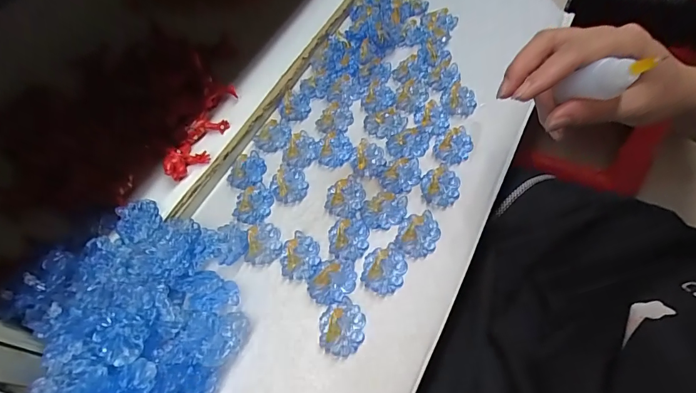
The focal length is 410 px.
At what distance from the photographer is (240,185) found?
0.346 m

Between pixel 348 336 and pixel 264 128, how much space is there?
0.203 meters

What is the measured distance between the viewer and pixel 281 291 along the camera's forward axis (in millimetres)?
300

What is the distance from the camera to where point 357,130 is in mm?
371

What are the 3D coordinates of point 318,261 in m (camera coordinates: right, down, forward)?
(-0.022, 0.049, 0.305)

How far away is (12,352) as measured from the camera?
0.770ft

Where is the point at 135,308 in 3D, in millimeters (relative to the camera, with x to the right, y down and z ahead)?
(-141, 74, 269)

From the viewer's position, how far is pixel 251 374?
0.271 meters

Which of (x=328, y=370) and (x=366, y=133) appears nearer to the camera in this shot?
(x=328, y=370)

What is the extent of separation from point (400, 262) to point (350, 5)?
0.970ft

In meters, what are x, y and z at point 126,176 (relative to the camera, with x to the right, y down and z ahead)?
(-0.181, -0.016, 0.331)

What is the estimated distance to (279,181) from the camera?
339 millimetres

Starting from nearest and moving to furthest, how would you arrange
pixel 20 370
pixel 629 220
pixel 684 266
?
pixel 20 370 → pixel 684 266 → pixel 629 220

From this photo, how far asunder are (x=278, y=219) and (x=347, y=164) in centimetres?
7.5

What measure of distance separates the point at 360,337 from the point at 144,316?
145mm

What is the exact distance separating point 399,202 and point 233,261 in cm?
13.6

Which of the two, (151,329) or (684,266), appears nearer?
(151,329)

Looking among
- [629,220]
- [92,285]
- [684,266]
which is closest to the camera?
[92,285]

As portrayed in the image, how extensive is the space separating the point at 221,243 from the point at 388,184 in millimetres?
139

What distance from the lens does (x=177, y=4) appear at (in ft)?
1.881

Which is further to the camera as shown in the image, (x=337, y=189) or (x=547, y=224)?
(x=547, y=224)

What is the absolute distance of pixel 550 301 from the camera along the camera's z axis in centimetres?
36.0

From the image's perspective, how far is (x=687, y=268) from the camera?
1.094 ft
